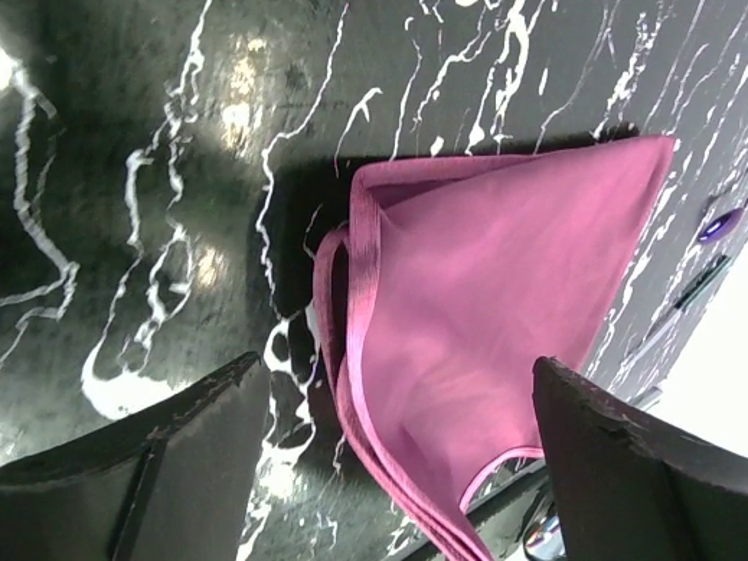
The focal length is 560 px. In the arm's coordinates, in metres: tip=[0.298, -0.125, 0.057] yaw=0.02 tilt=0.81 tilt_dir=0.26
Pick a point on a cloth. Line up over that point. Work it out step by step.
Cloth: at (472, 267)
Where the gripper would land: (306, 294)
Gap right in the picture ≈ 0.075 m
Gap up in the picture ≈ -0.024 m, ignoring height (the point only appears above the landing spot because of the viewpoint)
Picture right, in the arm's axes = (cos(yaw), sin(yaw)) = (cos(0.02), sin(0.02)) = (1.000, 0.020)
Picture up, in the arm's axes = (-sin(yaw), cos(yaw)) = (-0.020, 1.000)
Move = gap right × picture right + gap up × picture up = 0.075 × (1.000, 0.020) + (-0.024) × (-0.020, 1.000) = (0.075, -0.022) m
Target = tip + move = (0.298, -0.125) + (0.075, -0.022) = (0.373, -0.147) m
Distance to move = √(0.075² + (-0.022)²) = 0.078 m
Lined up before moving (within 0.02 m)? 0.078 ≥ 0.02, so no
